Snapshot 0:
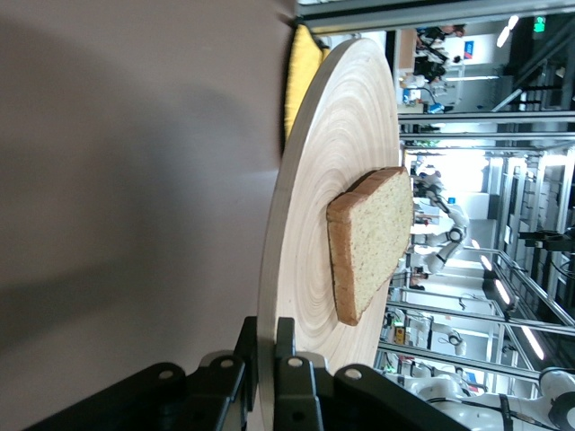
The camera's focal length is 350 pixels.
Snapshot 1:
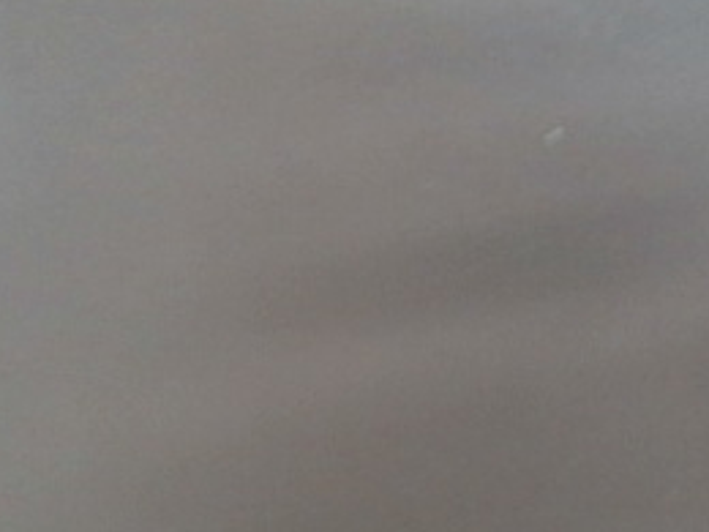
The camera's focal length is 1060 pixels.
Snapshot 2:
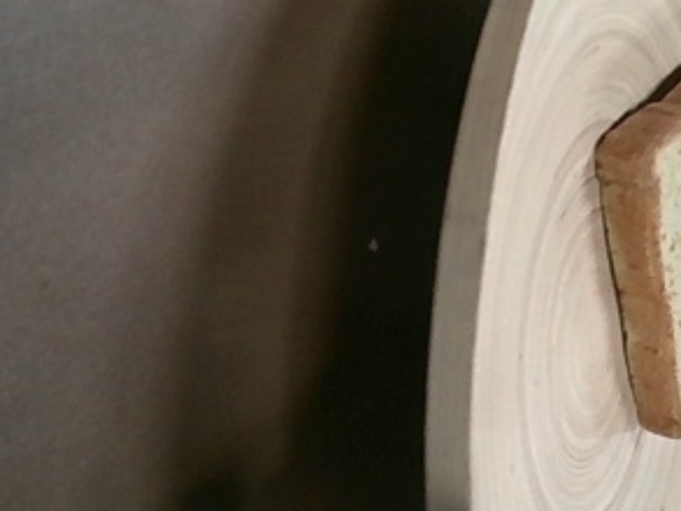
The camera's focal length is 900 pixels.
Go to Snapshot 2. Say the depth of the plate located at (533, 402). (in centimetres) 23.6 centimetres
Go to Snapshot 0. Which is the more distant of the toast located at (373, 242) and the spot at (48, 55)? The toast located at (373, 242)
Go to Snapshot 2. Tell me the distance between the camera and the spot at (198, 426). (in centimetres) 16.0 centimetres
